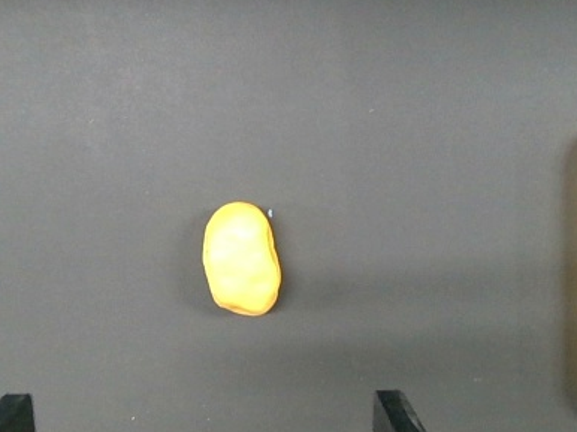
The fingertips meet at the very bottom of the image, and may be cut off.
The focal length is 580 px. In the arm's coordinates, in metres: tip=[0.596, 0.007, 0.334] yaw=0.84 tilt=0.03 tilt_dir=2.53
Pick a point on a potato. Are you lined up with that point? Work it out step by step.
Potato: pixel (242, 268)
Spot straight below the gripper: (231, 270)
Offset right in the image ≈ 0.009 m
Offset up in the image ≈ 0.000 m
Image right, in the arm's axes = (cos(yaw), sin(yaw)) = (cos(0.84), sin(0.84)) = (0.667, 0.745)
Image up, in the arm's axes = (-sin(yaw), cos(yaw)) = (-0.745, 0.667)
Move = offset right × image right + offset up × image up = 0.009 × (0.667, 0.745) + 0.000 × (-0.745, 0.667) = (0.006, 0.007) m
New position = tip + move = (0.596, 0.007) + (0.006, 0.007) = (0.602, 0.014) m
Distance to move = √(0.006² + 0.007²) = 0.009 m
Lined up (within 0.02 m)? 0.009 < 0.02, so yes
